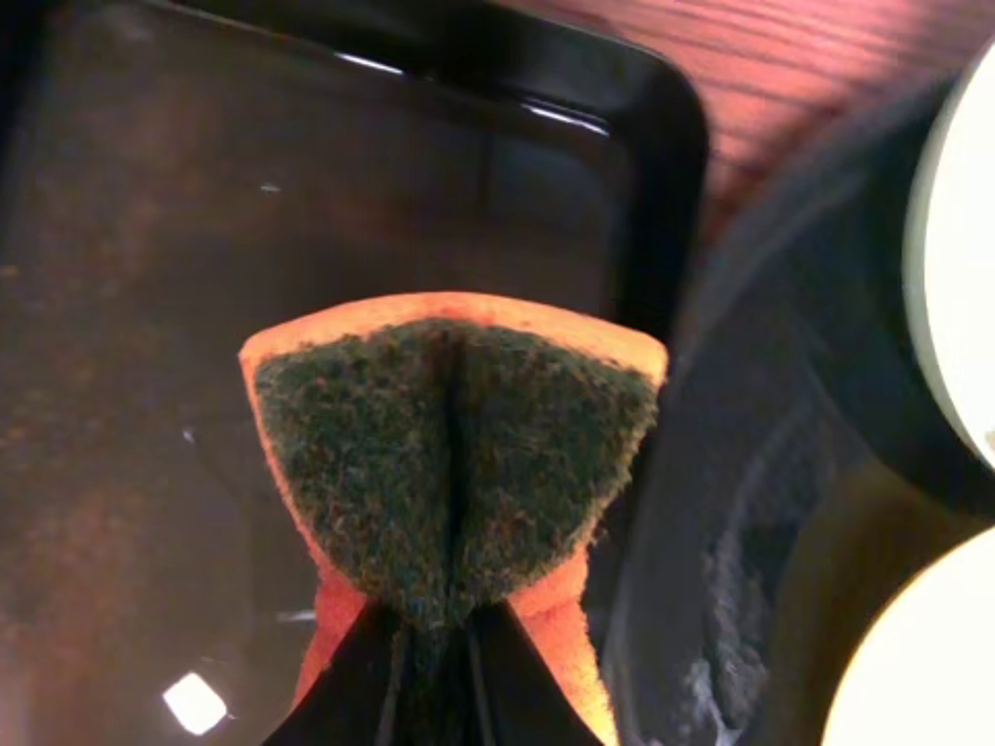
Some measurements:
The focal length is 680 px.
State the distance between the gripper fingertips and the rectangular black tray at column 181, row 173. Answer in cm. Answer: 14.9
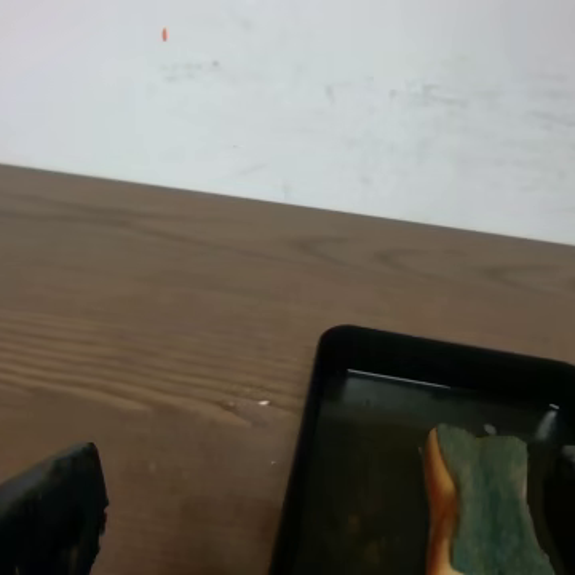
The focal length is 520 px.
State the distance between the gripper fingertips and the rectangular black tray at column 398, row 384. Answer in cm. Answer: 27.2
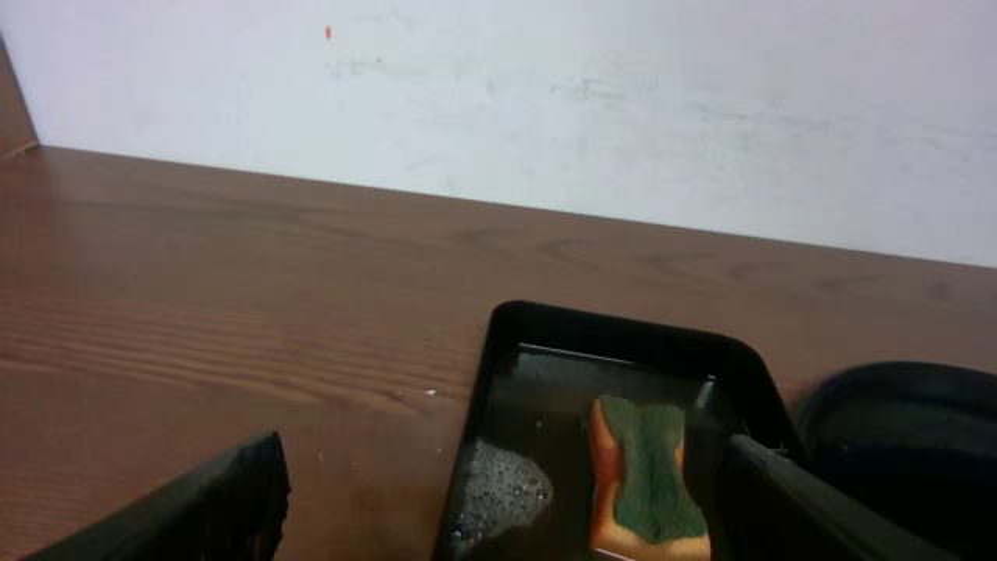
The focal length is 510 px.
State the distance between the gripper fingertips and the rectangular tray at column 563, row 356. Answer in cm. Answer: 28.1
